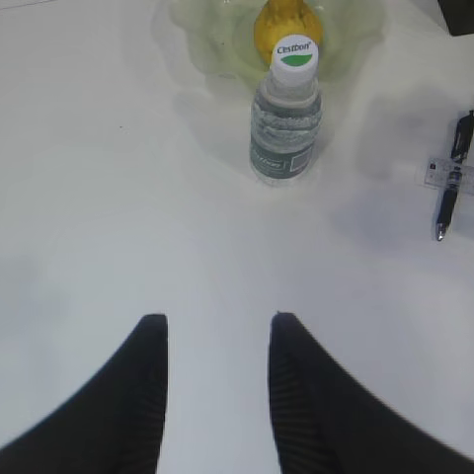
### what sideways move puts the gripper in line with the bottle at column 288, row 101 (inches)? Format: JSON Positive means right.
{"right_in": 2.2}

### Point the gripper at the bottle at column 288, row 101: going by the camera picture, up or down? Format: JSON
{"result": "up"}

